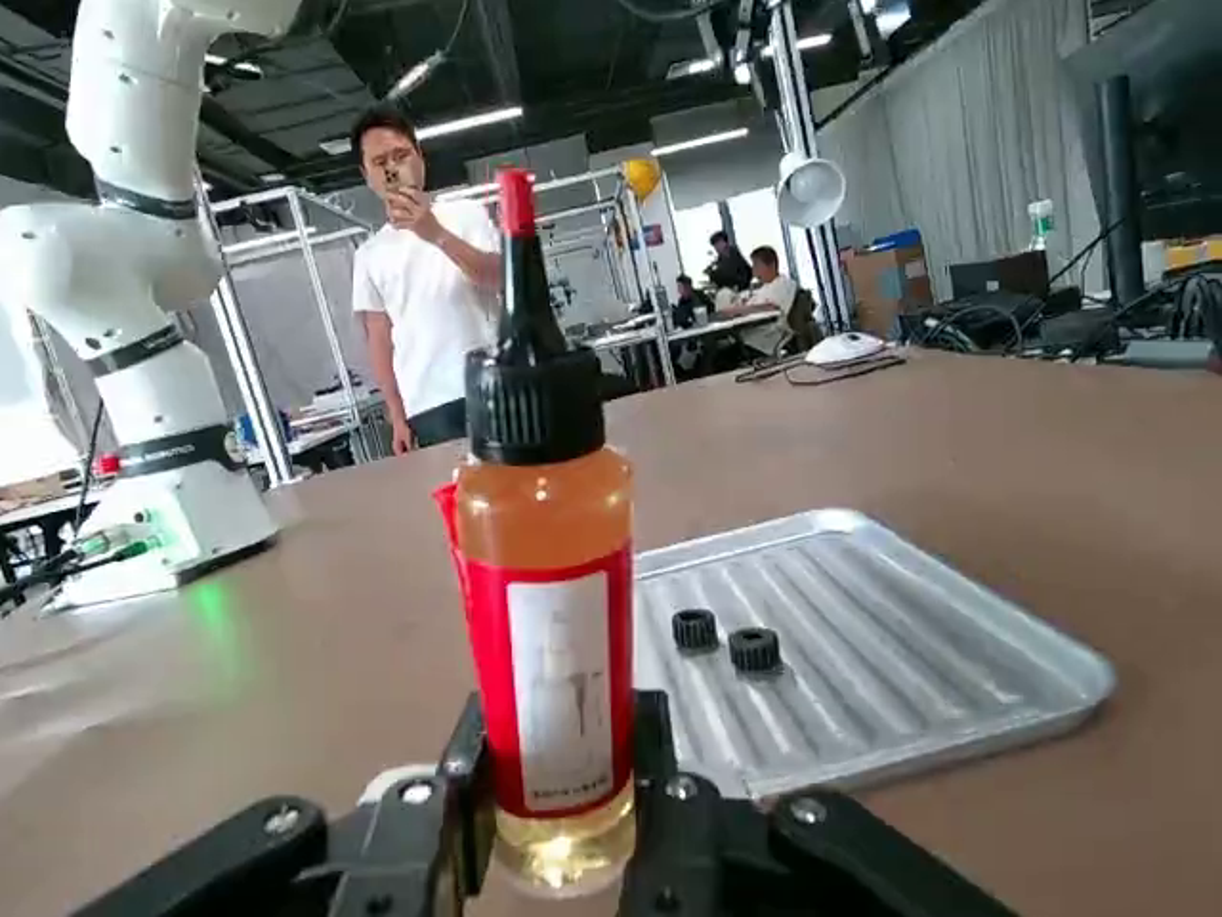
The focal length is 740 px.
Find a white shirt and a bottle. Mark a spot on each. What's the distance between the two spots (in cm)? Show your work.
White shirt: at (405, 277), depth ≈ 213.7 cm
Bottle: at (545, 491), depth ≈ 11.2 cm
Gap in the image plane ≈ 79.9 cm
Depth gap = 213.7 - 11.2 = 202.5 cm
Total distance = √(gap in the image plane² + depth gap²) = √(79.9² + 202.5²) = 217.7 cm
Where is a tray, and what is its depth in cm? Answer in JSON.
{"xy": [913, 673], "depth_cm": 29.0}
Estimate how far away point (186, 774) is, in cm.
35.5
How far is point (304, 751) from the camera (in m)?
0.351
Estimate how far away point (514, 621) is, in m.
0.117
